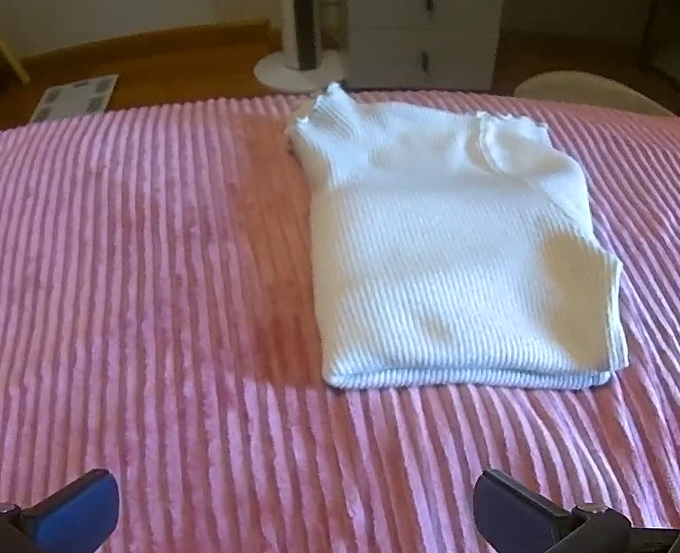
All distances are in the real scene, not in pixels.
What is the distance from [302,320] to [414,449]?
11.5 cm

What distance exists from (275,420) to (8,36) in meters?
1.911

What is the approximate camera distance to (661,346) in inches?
14.45

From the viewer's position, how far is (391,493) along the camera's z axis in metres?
0.295

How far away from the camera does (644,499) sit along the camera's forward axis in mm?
288

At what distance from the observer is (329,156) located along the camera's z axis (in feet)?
1.437

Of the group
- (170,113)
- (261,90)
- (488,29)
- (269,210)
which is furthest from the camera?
(261,90)

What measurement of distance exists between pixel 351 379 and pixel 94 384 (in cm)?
16.8

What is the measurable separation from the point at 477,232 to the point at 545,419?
0.130 m

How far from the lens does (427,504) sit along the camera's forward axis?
0.291 metres

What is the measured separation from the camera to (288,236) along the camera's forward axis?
0.425 metres

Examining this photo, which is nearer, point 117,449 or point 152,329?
point 117,449

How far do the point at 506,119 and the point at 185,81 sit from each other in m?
1.341

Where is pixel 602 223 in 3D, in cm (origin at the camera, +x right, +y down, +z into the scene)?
(23.0, -5.1, 45.3)

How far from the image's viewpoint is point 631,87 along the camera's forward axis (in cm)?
165.6

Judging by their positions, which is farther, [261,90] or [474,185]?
[261,90]

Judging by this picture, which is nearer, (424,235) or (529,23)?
(424,235)

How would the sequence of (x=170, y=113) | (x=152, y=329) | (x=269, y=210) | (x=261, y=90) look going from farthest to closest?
(x=261, y=90), (x=170, y=113), (x=269, y=210), (x=152, y=329)

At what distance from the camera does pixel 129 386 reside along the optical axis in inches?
13.27

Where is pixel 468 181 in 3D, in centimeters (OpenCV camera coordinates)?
(9.8, -7.3, 41.4)

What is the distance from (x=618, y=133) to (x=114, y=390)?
538 millimetres

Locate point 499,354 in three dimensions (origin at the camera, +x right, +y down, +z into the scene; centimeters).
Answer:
(9.7, 4.5, 32.7)

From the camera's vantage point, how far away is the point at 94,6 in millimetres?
1580
